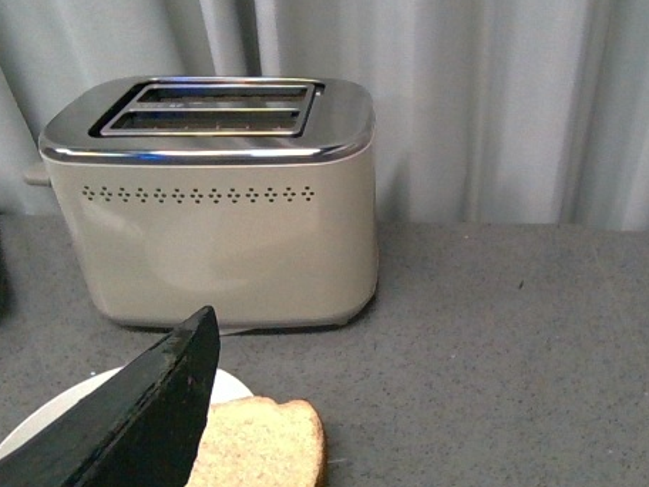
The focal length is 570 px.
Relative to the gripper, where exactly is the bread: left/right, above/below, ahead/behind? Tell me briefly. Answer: Roughly 0.091 meters left, 0.249 meters down and 0.136 meters forward.
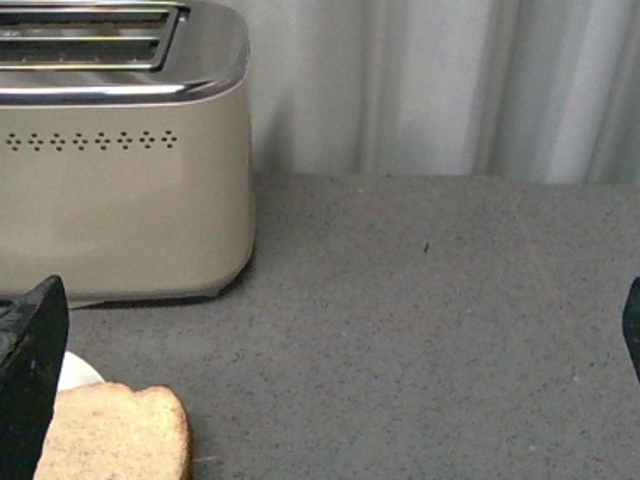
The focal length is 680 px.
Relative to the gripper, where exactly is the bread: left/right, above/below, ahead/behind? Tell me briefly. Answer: Roughly 0.092 meters left, 0.247 meters down and 0.140 meters forward.
